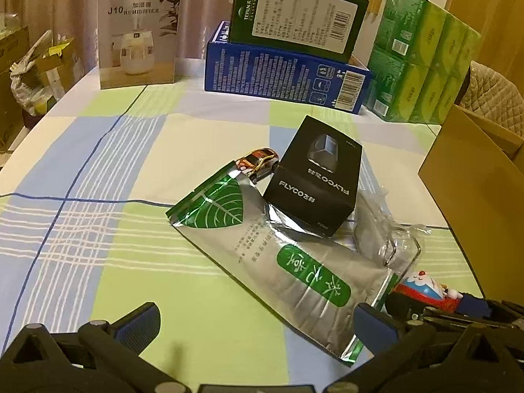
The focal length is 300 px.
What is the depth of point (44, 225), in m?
0.235
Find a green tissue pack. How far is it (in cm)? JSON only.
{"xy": [400, 78], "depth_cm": 44.2}
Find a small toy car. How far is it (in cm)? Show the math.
Position in the image: (259, 164)
Opposite edges: (251, 151), (266, 176)
Apparent size = √((266 - 251)² + (176 - 151)²) = 29 px
Physical size ≈ 3.2 cm
Distance from the camera = focal length × physical size / apparent size = 300 × 3.2 / 29 = 33.1 cm
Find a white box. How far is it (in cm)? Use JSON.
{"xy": [136, 14], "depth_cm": 33.4}
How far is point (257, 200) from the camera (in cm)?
25.1
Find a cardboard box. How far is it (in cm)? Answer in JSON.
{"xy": [246, 69], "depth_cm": 42.5}
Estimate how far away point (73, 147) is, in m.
0.311
